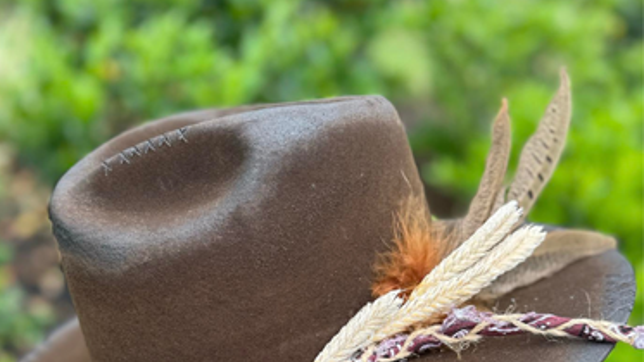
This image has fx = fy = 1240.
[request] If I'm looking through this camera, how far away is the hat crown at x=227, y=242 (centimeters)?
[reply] 61.4 centimeters or so.
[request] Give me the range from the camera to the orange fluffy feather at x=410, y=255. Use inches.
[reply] 25.3 inches, roughly.
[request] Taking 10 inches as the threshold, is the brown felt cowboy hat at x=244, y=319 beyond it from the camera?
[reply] Yes
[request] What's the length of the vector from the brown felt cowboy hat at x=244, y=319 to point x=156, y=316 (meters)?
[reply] I'd say 0.045 meters.
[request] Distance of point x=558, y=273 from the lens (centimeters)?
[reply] That's 69.2 centimeters.
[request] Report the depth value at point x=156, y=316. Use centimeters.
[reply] It's about 63.2 centimeters away.
